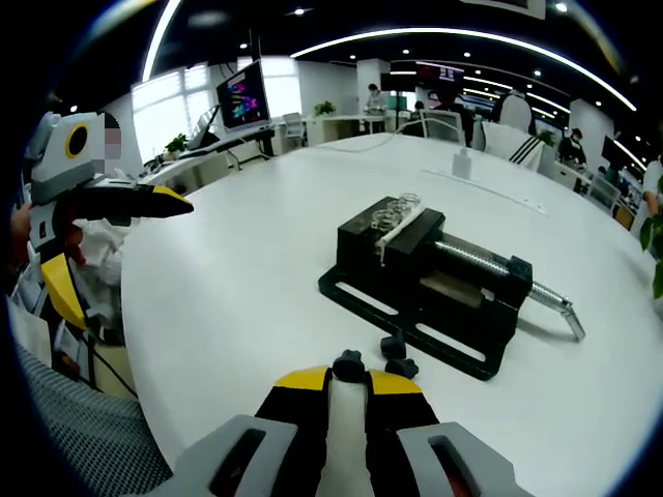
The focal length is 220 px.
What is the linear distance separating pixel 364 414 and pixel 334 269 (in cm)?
11.9

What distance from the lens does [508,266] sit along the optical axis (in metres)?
0.13

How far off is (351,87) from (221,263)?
19.716 feet

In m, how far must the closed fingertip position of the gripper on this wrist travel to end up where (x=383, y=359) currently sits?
0.02

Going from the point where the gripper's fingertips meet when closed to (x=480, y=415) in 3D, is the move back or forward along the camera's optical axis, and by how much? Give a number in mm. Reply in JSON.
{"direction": "back", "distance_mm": 37}

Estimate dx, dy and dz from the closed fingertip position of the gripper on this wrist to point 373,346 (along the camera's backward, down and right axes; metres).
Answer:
(-0.012, -0.006, 0.016)

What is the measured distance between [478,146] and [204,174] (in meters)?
2.89

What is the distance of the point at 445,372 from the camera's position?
0.12m

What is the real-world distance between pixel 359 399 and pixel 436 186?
0.37 meters

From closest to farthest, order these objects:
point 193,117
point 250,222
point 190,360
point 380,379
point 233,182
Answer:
point 380,379
point 190,360
point 250,222
point 233,182
point 193,117

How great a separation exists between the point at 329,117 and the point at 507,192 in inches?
147.67

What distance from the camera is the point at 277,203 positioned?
32.3 cm

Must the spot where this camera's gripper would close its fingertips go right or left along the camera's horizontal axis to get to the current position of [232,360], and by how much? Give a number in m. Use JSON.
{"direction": "left", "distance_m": 0.082}

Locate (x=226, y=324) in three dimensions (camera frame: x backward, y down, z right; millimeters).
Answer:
(-153, 50, -93)

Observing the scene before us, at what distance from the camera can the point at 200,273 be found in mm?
202

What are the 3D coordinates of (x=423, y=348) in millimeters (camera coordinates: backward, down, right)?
(-131, 57, 53)

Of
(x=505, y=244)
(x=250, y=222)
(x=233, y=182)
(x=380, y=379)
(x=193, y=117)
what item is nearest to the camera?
(x=380, y=379)

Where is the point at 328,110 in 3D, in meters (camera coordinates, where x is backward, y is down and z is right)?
(-3.438, -2.887, -0.272)

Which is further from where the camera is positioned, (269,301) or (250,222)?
(250,222)

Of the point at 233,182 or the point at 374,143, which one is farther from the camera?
the point at 374,143

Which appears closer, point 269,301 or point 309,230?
point 269,301

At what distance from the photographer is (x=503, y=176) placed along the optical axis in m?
0.46

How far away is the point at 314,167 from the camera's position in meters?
0.48

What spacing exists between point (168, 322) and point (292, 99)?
5118mm

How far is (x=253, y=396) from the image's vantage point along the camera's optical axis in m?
0.11

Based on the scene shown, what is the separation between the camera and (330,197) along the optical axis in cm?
32.6

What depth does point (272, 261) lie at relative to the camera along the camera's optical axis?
0.21 m
